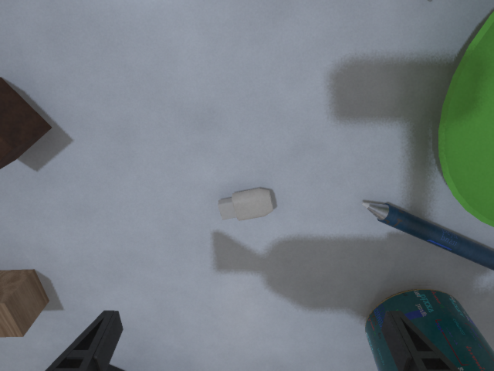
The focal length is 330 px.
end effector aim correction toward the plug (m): left: 0.003, then up: 0.009
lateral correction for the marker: right
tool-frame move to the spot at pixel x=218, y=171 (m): left: 0.021, then up: 0.026, then forward: 0.089
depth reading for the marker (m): 0.205
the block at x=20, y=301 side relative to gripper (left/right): left
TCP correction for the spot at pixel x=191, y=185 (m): left: 0.038, then up: 0.017
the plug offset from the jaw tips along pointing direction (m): 0.078
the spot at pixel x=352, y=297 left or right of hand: right
